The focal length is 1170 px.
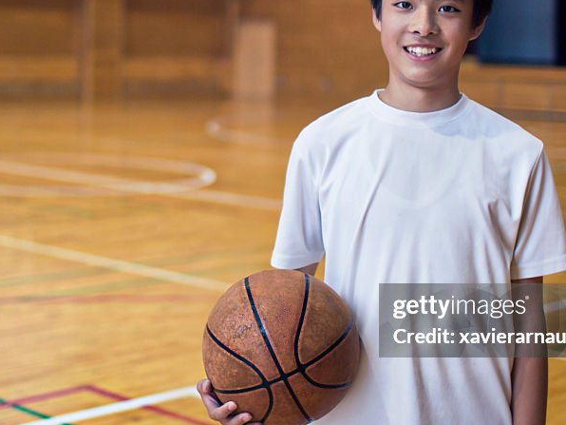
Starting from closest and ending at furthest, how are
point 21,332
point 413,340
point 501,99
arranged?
point 413,340 < point 21,332 < point 501,99

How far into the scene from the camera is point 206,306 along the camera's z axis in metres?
6.65

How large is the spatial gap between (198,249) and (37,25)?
63.5 ft

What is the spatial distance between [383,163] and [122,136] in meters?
15.8

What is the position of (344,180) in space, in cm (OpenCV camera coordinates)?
(11, -6, 204)

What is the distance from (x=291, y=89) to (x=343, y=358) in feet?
93.0

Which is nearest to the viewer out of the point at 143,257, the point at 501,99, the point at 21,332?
the point at 21,332

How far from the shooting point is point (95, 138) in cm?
1719

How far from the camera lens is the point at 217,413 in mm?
2035

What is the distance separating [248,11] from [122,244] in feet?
72.7

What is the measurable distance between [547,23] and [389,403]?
85.0 ft

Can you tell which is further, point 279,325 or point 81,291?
point 81,291

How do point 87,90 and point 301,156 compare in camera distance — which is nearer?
point 301,156

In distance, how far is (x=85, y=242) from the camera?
8.74m

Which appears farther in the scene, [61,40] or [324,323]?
[61,40]

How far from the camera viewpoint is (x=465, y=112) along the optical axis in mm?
2035

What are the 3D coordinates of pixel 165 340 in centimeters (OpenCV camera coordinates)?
(-59, 64, 586)

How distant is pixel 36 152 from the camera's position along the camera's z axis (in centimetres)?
1507

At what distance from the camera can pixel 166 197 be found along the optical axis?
11.3m

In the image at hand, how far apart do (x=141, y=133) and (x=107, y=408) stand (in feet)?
44.8

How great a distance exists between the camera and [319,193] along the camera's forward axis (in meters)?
2.08

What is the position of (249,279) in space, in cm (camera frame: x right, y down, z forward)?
(-6, 12, 213)

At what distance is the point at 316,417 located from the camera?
205 centimetres
